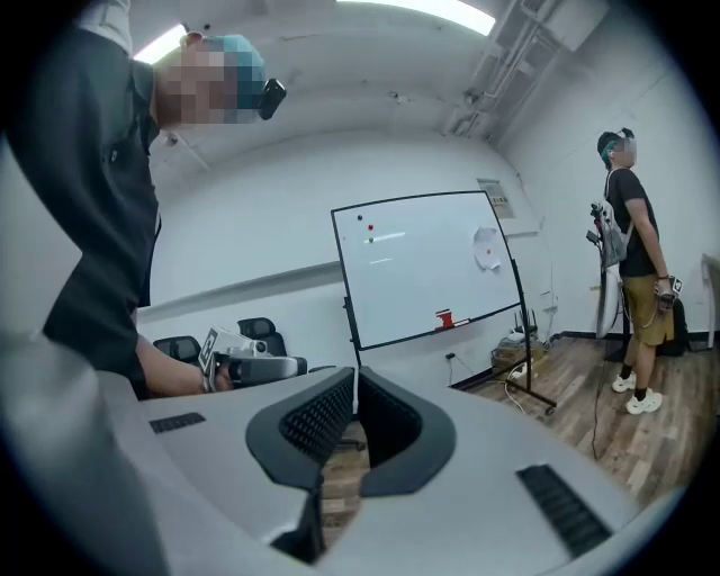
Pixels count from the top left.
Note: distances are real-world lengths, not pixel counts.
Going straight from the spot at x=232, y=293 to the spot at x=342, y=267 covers 1.2 meters.
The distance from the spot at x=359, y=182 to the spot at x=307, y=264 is 0.9 meters.
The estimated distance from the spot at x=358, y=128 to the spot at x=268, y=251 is 1.7 meters.
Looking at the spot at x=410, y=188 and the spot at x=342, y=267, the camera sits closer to the spot at x=342, y=267.
